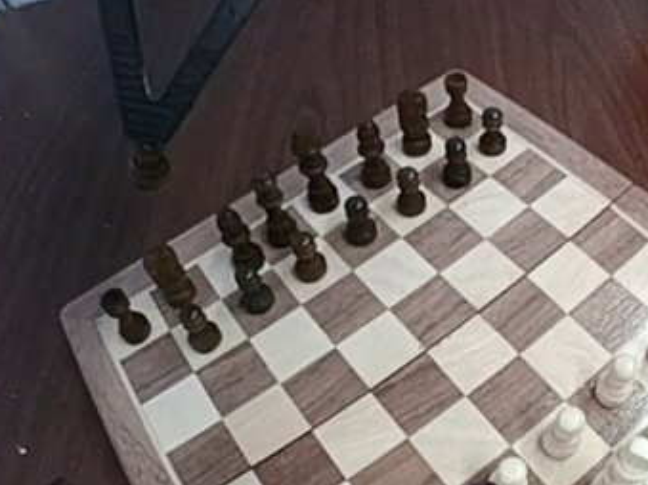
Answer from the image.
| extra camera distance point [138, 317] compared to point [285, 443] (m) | 0.04 |
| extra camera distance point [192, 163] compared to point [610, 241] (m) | 0.13 |
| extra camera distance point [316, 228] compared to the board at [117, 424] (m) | 0.05 |
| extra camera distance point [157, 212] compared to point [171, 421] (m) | 0.12 |
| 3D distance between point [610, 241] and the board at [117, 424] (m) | 0.25 |
